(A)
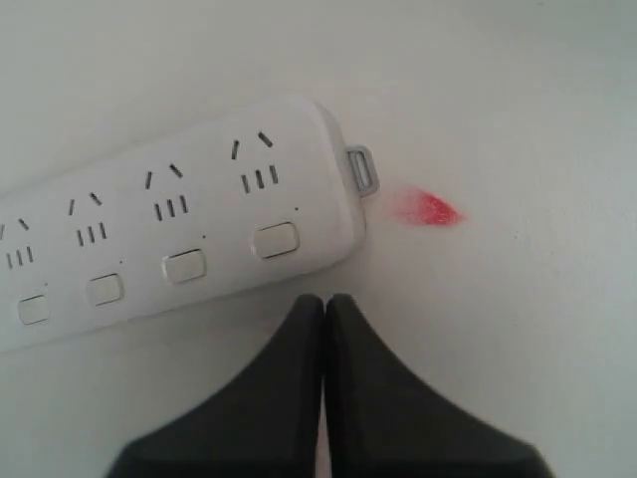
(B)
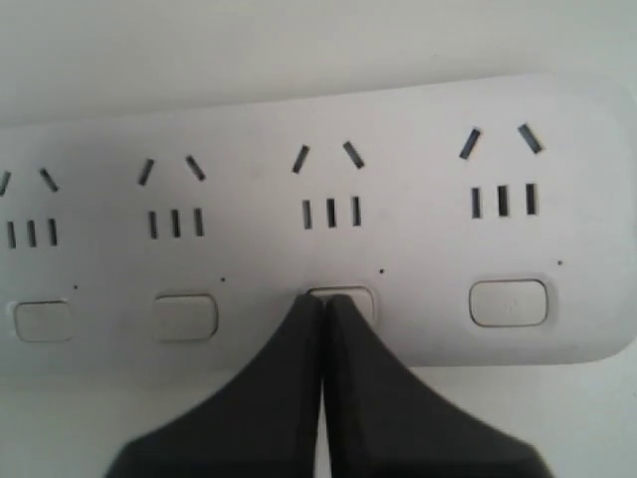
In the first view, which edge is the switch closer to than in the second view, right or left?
left
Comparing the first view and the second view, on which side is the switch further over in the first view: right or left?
left
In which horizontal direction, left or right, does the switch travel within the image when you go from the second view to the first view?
left
